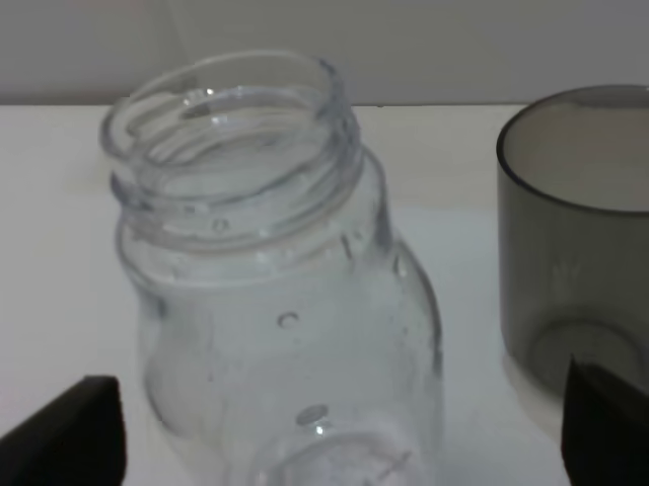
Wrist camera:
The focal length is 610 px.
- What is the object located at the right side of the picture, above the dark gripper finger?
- It is a grey, translucent cup.
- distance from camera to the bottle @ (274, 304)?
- 0.295 m.
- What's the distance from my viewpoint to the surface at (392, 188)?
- 0.358 m.
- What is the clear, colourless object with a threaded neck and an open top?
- It is an empty transparent jar or bottle without a lid.
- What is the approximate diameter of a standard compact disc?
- A standard compact disc is approximately 12 centimetres in diameter.
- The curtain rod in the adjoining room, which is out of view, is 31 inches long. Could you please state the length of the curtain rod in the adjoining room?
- The curtain rod is 31 inches long.
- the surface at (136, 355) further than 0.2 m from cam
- Yes.
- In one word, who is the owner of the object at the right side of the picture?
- Unknown
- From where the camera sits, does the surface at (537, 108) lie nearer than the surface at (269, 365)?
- Yes.
